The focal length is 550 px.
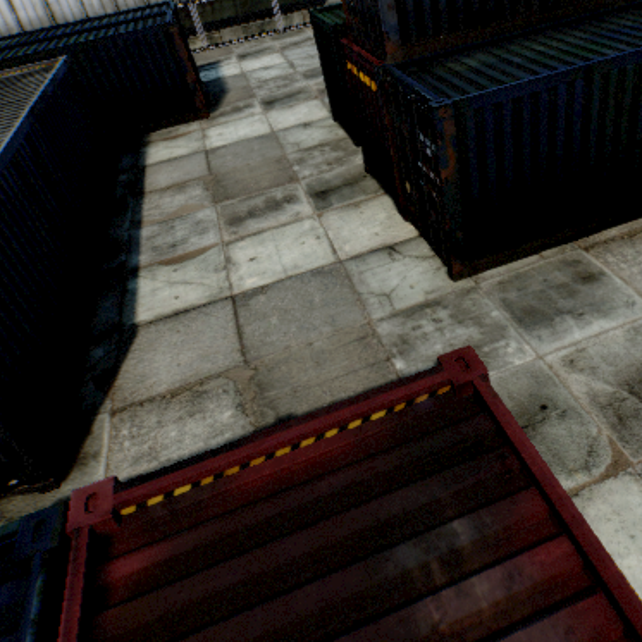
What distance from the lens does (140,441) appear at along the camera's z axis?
8092 millimetres

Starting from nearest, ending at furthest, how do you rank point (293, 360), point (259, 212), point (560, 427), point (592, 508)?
point (592, 508), point (560, 427), point (293, 360), point (259, 212)

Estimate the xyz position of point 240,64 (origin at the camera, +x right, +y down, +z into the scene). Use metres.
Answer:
(-3.37, -11.17, 24.06)

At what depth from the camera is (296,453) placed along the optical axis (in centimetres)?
350

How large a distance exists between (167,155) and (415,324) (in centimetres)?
1135

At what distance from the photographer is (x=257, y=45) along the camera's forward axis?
26.4 m

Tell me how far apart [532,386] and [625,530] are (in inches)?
83.6

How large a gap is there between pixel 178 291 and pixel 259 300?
70.4 inches

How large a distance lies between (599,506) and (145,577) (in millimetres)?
4608

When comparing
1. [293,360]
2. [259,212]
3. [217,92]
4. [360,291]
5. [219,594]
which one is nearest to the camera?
[219,594]

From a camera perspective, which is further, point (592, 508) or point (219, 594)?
point (592, 508)

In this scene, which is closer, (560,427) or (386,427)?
(386,427)

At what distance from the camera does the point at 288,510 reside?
10.5 feet

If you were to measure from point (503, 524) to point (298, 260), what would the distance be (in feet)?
27.4

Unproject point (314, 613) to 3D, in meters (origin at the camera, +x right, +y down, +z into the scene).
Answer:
(-0.01, 1.39, 2.74)

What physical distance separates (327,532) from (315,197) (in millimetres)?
10425

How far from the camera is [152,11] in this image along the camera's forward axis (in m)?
20.7

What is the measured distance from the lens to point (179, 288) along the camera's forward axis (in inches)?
431

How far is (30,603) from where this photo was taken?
3091mm

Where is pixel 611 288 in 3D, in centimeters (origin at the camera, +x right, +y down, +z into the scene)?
(455, -51, 801)

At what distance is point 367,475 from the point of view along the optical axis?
323 cm

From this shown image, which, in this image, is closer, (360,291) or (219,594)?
(219,594)

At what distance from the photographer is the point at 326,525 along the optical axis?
3070 millimetres
